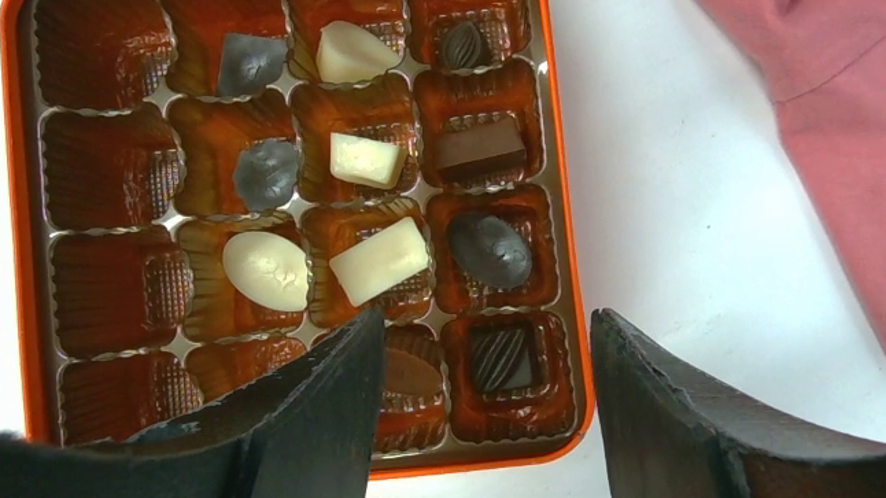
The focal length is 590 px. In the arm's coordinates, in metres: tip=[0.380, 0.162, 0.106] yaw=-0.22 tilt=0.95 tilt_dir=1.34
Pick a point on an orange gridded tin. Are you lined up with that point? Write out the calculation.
Orange gridded tin: pixel (150, 339)
Spot straight below the gripper: (485, 311)
Error right in the picture ≈ -0.123 m
Error up in the picture ≈ -0.011 m
Picture right, in the arm's axes = (cos(yaw), sin(yaw)) = (cos(-0.22), sin(-0.22)) = (0.976, -0.218)
Picture up, in the arm's axes = (-sin(yaw), cos(yaw)) = (0.218, 0.976)
Move = error right × picture right + error up × picture up = -0.123 × (0.976, -0.218) + (-0.011) × (0.218, 0.976) = (-0.122, 0.016) m
New position = tip + move = (0.380, 0.162) + (-0.122, 0.016) = (0.258, 0.178) m
Length of the move = √((-0.122)² + 0.016²) = 0.123 m
Lined up (within 0.02 m)? 0.123 ≥ 0.02, so no
